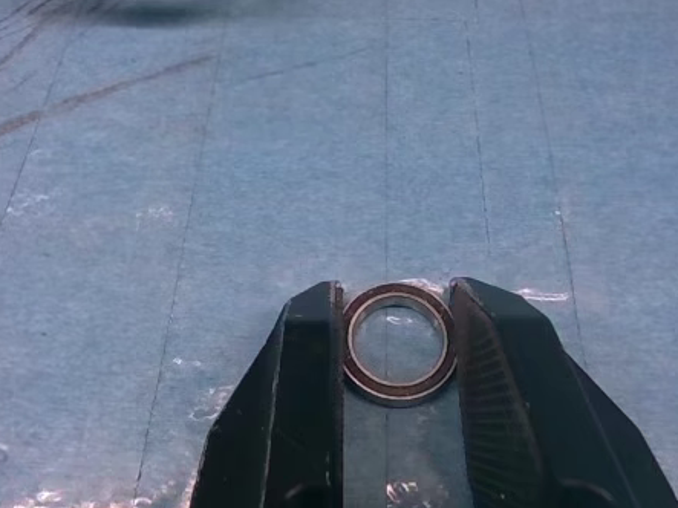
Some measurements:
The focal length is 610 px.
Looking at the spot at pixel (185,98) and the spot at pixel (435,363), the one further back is the spot at pixel (185,98).
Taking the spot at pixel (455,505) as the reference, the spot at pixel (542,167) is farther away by 0.032 m.
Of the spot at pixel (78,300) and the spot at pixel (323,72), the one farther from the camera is the spot at pixel (323,72).
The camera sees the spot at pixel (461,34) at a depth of 0.144 m.
